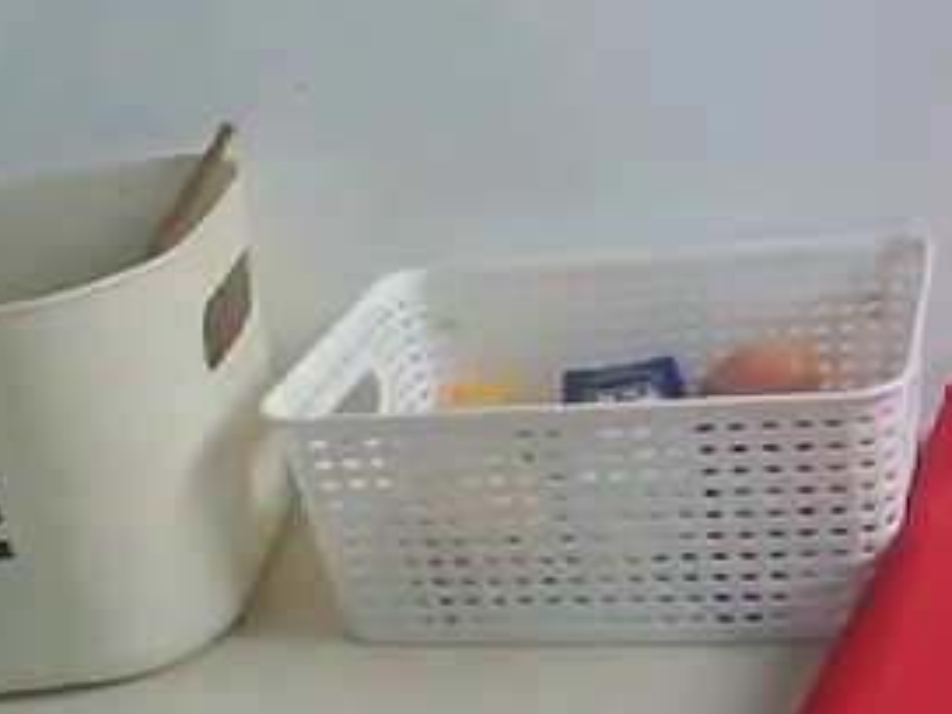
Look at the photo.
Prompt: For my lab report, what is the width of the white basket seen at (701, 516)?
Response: 20 cm.

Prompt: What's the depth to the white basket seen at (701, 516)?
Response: 54 cm.

